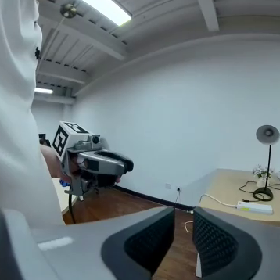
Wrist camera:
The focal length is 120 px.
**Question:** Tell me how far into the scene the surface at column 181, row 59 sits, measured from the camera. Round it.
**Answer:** 5 ft.

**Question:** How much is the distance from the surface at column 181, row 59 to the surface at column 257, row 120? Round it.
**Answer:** 5 ft.

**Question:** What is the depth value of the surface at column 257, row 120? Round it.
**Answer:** 3 ft.

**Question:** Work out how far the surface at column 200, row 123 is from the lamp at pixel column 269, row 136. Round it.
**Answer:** 3 ft.

